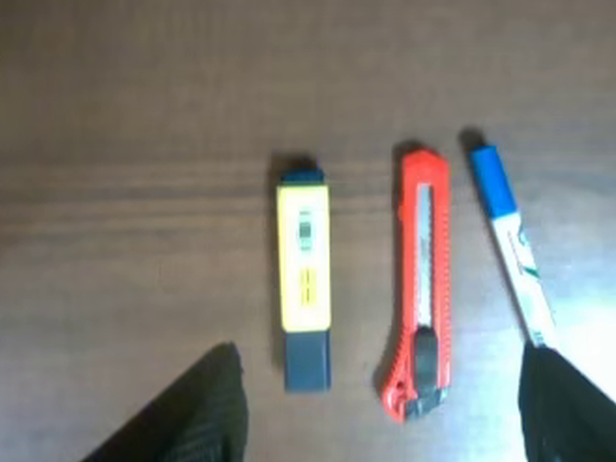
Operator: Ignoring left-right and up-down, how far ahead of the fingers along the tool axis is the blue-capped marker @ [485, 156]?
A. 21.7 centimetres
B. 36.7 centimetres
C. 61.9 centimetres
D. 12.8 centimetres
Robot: A. 21.7 centimetres
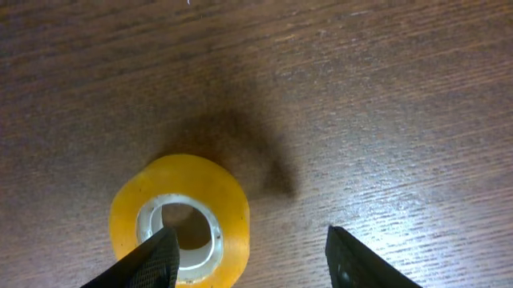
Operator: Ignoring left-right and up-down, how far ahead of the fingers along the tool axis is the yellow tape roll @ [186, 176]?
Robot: 0.7 centimetres
